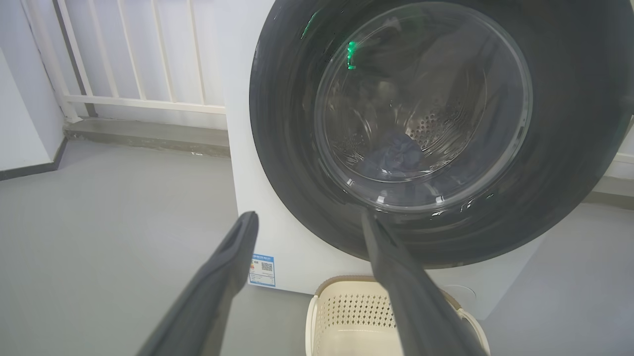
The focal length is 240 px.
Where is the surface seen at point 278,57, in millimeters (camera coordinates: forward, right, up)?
(326, -54, 181)

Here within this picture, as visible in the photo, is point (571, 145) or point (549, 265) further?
point (549, 265)

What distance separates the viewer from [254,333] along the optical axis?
53.4 centimetres

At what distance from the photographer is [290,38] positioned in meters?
0.32

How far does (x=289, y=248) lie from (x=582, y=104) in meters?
0.53

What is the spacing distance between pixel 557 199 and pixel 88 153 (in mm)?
1927

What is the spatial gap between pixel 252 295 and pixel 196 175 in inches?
28.80

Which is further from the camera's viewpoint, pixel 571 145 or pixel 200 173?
pixel 200 173

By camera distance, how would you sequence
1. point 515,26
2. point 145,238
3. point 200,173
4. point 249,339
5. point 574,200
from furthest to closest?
1. point 200,173
2. point 145,238
3. point 249,339
4. point 574,200
5. point 515,26

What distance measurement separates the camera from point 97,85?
4.034ft

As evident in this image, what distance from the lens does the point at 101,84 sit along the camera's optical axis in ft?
4.00

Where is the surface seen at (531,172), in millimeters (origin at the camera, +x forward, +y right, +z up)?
(353, 321, 26)

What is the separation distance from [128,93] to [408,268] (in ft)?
5.38

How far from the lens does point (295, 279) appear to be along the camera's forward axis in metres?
0.58

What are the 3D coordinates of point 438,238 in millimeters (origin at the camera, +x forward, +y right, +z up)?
(426, 213, -86)

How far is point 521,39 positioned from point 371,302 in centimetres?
52.5

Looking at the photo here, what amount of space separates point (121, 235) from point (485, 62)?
1045 mm

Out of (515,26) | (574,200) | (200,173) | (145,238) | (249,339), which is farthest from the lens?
(200,173)

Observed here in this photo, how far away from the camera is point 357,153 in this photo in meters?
0.44

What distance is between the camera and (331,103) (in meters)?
0.39

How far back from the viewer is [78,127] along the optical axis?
1.29 meters

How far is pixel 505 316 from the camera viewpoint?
604mm

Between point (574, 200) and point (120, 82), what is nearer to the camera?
point (574, 200)
